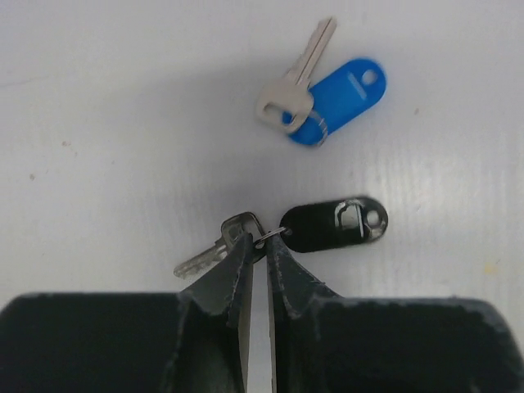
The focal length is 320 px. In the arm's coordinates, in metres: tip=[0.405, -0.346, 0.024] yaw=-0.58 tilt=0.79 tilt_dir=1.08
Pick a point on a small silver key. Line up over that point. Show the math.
Small silver key: pixel (233, 227)
Where the gripper would land: (262, 238)
Error right in the picture ≈ -0.014 m
Error up in the picture ≈ 0.005 m
Picture right, in the arm's axes = (cos(yaw), sin(yaw)) = (cos(-0.58), sin(-0.58)) = (0.836, -0.548)
Picture up, in the arm's axes = (-sin(yaw), cos(yaw)) = (0.548, 0.836)
Move = error right * picture right + error up * picture up = -0.014 * (0.836, -0.548) + 0.005 * (0.548, 0.836) = (-0.009, 0.012) m
New position = tip + move = (0.405, -0.346) + (-0.009, 0.012) = (0.396, -0.334) m
Distance to move = sqrt((-0.009)^2 + 0.012^2) = 0.015 m
Lined up already (within 0.02 m)? 0.015 < 0.02, so yes
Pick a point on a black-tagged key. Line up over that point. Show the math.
Black-tagged key: pixel (333, 224)
Where the gripper would land: (262, 238)
Error right in the picture ≈ 0.033 m
Error up in the picture ≈ 0.007 m
Picture right, in the arm's axes = (cos(yaw), sin(yaw)) = (cos(-0.58), sin(-0.58)) = (0.836, -0.548)
Picture up, in the arm's axes = (-sin(yaw), cos(yaw)) = (0.548, 0.836)
Move = error right * picture right + error up * picture up = 0.033 * (0.836, -0.548) + 0.007 * (0.548, 0.836) = (0.031, -0.012) m
New position = tip + move = (0.405, -0.346) + (0.031, -0.012) = (0.436, -0.358) m
Distance to move = sqrt(0.031^2 + (-0.012)^2) = 0.033 m
Lined up already (within 0.02 m)? 0.033 >= 0.02, so no
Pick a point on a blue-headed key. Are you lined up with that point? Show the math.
Blue-headed key: pixel (348, 92)
Where the gripper would land: (262, 238)
Error right in the picture ≈ 0.037 m
Error up in the picture ≈ 0.065 m
Picture right, in the arm's axes = (cos(yaw), sin(yaw)) = (cos(-0.58), sin(-0.58)) = (0.836, -0.548)
Picture up, in the arm's axes = (-sin(yaw), cos(yaw)) = (0.548, 0.836)
Move = error right * picture right + error up * picture up = 0.037 * (0.836, -0.548) + 0.065 * (0.548, 0.836) = (0.067, 0.034) m
New position = tip + move = (0.405, -0.346) + (0.067, 0.034) = (0.472, -0.312) m
Distance to move = sqrt(0.067^2 + 0.034^2) = 0.075 m
Lined up (within 0.02 m)? 0.075 >= 0.02, so no
